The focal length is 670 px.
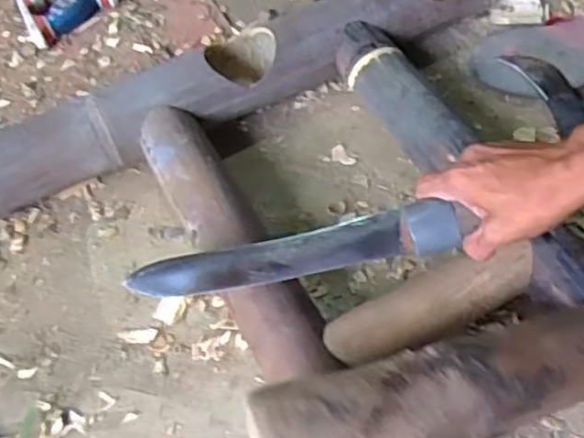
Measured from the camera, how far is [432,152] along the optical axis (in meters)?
0.591

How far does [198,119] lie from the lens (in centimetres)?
64.9

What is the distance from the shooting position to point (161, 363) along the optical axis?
574 mm

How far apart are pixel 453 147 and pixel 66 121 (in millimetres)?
356

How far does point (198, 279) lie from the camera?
0.506 meters

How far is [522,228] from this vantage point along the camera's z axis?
0.440 m

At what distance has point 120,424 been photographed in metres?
0.548

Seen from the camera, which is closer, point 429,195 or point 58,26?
point 429,195

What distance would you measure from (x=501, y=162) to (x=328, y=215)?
0.223 m

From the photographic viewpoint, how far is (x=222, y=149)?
2.249 feet

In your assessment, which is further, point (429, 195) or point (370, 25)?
point (370, 25)

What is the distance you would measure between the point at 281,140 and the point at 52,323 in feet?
0.925

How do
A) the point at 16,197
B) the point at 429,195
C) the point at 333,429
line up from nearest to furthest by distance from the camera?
the point at 333,429 → the point at 429,195 → the point at 16,197

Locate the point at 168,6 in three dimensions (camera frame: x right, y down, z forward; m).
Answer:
(-0.151, -0.259, 0.808)

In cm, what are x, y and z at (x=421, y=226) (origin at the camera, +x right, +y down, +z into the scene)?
(9.6, 0.6, 48.9)

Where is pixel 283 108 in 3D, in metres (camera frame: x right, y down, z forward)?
(-0.009, -0.119, 0.713)

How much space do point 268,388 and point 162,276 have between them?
0.141 m

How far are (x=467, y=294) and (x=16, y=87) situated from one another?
1.774 ft

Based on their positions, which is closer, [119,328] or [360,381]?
[360,381]

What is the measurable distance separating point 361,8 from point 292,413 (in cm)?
44.1

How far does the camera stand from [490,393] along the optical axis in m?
0.427

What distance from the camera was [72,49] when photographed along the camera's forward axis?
776 millimetres

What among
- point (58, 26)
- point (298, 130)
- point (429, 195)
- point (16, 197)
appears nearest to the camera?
point (429, 195)
